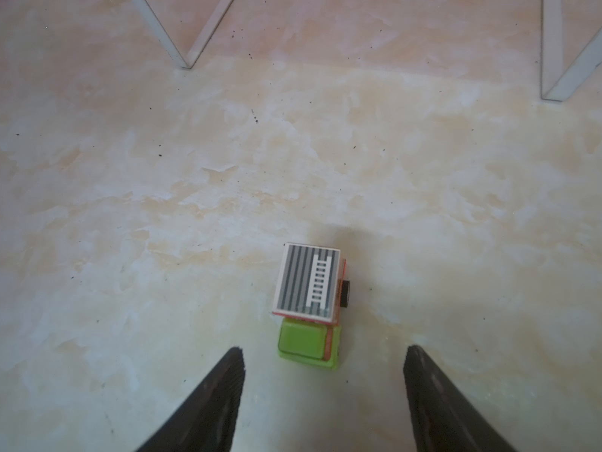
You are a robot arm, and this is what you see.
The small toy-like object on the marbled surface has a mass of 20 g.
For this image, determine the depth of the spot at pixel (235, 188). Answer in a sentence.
The spot at pixel (235, 188) sits about 17.8 centimetres away.
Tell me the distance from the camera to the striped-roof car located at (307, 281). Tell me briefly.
Somewhere near 11.1 centimetres.
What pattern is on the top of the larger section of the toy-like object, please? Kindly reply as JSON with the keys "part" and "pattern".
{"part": "top of the larger section", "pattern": "stripes"}
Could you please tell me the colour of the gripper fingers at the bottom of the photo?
Black or very dark grey
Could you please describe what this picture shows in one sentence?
A small toy-like vehicle sits on a pale, marbled surface, with two dark gripper fingers reaching in from the bottom edge and white angled frames at the top.
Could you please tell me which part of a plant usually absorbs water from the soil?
A plant usually absorbs water from the soil through its roots.
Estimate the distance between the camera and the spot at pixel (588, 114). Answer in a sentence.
The camera is 13.6 centimetres from the spot at pixel (588, 114).
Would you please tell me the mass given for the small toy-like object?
The mass given for the toy-like object is 20 g.
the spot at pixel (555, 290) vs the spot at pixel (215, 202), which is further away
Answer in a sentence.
The spot at pixel (215, 202) is farther.
